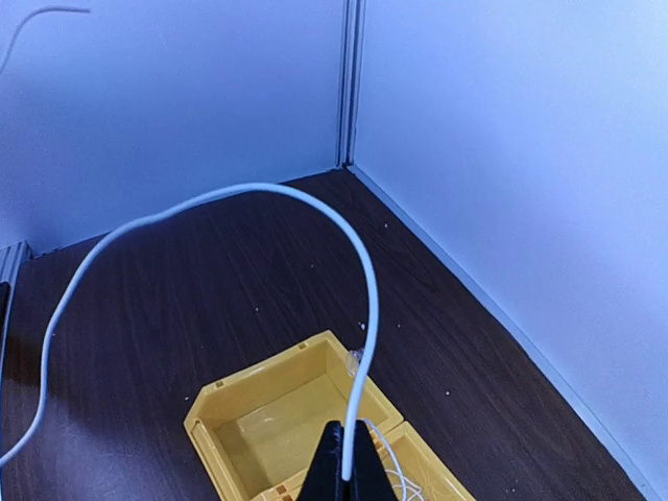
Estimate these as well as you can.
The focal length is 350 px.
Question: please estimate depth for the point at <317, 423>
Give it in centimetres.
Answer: Approximately 34.9 cm.

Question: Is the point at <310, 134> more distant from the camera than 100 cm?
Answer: No.

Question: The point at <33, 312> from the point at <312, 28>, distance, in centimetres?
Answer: Looks like 68.7 cm.

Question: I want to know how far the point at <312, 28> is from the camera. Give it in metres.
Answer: Estimated at 0.569 m.

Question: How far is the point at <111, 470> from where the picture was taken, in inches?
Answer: 10.9 in.

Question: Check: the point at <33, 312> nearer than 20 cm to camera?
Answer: No.

